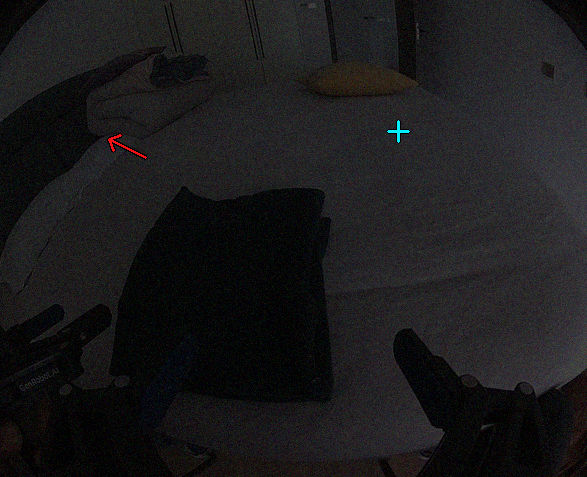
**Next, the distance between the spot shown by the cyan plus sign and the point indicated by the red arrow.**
137.2 centimeters

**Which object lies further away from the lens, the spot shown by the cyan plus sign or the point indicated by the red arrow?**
The point indicated by the red arrow

